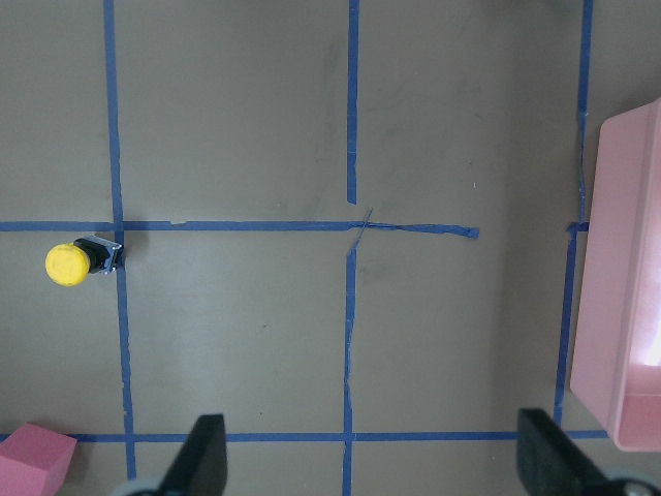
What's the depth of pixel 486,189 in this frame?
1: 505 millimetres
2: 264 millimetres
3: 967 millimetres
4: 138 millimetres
1

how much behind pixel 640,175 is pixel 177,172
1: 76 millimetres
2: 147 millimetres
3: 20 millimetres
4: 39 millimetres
1

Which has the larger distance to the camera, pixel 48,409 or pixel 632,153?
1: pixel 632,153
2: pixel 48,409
2

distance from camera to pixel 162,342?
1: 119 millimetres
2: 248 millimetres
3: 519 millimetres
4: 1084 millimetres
3

